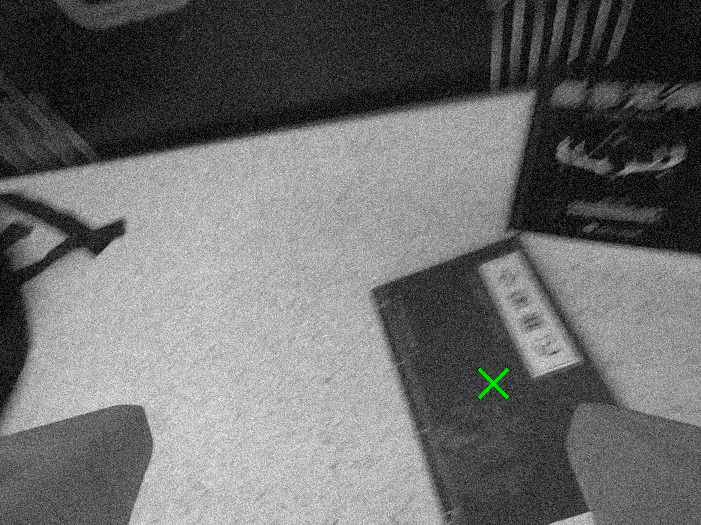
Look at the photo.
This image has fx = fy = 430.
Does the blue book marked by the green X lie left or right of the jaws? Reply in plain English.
To bring the tool in line with the blue book marked by the green X, nudge it right.
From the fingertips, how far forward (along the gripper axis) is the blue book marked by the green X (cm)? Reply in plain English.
In the pointing direction, the distance still to close between the jaws and the blue book marked by the green X is 15.5 centimeters.
